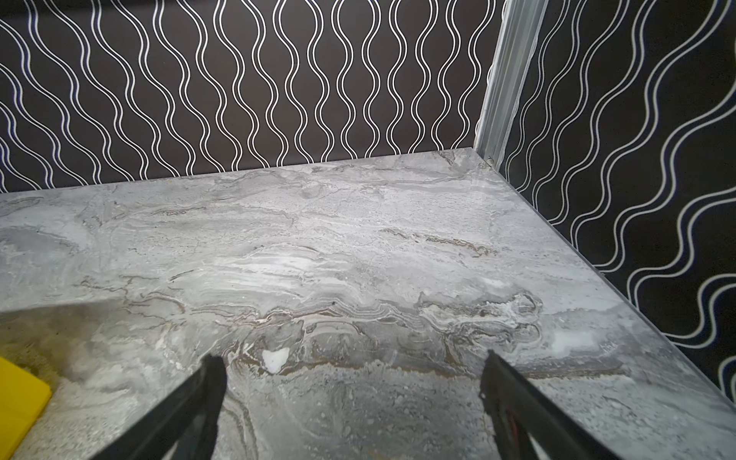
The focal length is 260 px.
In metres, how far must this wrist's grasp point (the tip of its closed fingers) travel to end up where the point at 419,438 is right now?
0.105

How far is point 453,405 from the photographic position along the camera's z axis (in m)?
0.170

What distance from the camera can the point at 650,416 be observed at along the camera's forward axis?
160 millimetres

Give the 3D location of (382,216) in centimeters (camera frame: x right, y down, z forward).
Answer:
(3.2, -1.0, 32.2)

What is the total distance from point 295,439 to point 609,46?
1.433 feet

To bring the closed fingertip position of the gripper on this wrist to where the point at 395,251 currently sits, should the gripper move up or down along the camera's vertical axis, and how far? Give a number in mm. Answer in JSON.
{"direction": "up", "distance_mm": 23}

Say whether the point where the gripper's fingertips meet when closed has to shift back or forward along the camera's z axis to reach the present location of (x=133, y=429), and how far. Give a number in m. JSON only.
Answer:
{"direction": "back", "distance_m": 0.032}

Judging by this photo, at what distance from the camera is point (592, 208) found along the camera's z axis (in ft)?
0.996

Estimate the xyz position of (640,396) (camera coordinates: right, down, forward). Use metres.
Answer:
(0.185, 0.105, 0.167)

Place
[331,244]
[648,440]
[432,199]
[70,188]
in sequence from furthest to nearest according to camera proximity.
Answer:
[70,188], [432,199], [331,244], [648,440]

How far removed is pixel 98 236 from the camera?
32.4 centimetres

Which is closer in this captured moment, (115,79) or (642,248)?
(642,248)

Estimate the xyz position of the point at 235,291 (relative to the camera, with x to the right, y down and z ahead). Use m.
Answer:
(-0.117, 0.061, 0.249)

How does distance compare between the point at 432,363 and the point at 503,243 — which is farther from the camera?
the point at 503,243

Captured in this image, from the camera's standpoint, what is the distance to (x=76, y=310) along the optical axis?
0.243 meters

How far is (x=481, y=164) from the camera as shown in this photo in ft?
1.318

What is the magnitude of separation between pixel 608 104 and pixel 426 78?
234 millimetres

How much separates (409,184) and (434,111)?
6.24 inches

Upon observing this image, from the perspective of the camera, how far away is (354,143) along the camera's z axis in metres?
0.465

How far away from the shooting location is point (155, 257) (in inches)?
11.41

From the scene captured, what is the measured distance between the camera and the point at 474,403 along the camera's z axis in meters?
0.170

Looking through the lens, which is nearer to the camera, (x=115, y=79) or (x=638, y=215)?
(x=638, y=215)

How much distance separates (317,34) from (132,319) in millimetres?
393

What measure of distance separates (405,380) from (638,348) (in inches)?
6.82

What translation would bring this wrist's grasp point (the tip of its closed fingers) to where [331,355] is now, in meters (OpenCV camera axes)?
(-0.019, 0.044, 0.104)

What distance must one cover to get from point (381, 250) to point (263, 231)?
14.4 centimetres

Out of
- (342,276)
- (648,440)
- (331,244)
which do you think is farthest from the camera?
(331,244)
